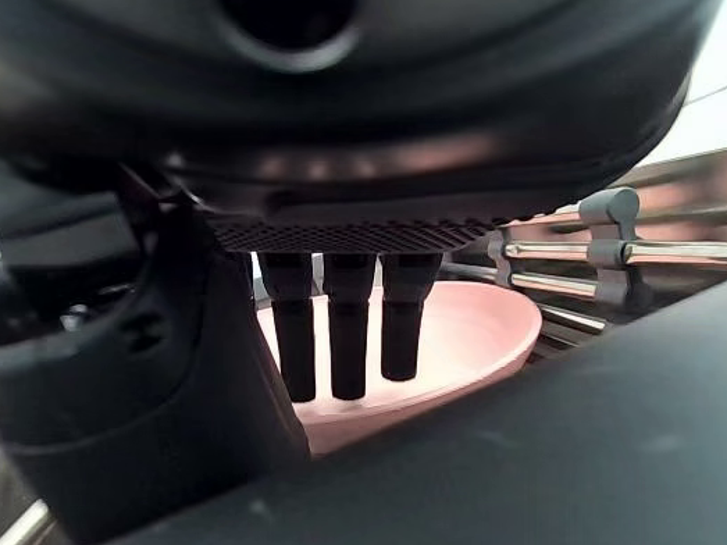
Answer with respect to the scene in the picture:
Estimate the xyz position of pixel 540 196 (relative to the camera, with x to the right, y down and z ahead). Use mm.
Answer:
(28, -12, 71)

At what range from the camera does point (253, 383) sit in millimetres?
62

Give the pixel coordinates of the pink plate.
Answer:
(476, 335)

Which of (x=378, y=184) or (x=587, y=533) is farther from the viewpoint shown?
(x=378, y=184)

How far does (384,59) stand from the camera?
4.8cm

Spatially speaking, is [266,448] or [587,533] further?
[266,448]

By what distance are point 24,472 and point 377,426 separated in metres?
0.081

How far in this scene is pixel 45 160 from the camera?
4.8 centimetres

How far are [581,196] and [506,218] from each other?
0.039ft

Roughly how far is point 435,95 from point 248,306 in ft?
0.128

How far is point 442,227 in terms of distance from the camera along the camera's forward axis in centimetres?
8.9

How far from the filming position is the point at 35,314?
51mm

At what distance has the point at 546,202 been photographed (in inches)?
2.83

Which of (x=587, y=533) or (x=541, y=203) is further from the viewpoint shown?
(x=541, y=203)

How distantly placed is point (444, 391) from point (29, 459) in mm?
83

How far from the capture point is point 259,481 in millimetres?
54

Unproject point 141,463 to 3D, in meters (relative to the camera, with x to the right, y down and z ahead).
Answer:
(-0.028, 0.024, 0.050)

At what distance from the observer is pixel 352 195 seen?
63mm
